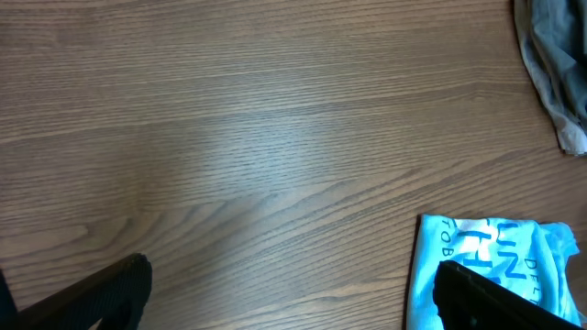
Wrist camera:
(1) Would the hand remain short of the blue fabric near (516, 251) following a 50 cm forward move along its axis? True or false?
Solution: False
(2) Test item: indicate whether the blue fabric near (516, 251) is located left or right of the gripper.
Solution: Right, no doubt.
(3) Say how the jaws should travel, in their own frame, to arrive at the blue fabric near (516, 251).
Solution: Shift 27.6 cm to the right, 18.4 cm down and 21.1 cm forward.
